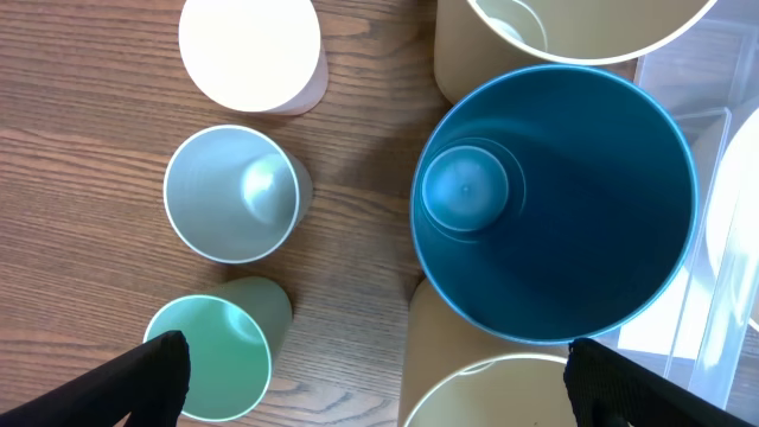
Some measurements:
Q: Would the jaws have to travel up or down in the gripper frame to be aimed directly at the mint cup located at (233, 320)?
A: Go down.
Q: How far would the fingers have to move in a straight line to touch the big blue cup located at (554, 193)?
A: 162 millimeters.
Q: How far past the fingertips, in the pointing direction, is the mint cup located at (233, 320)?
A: Close to 165 millimeters.
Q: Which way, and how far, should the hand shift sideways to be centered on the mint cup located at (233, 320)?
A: Around 117 millimeters left.
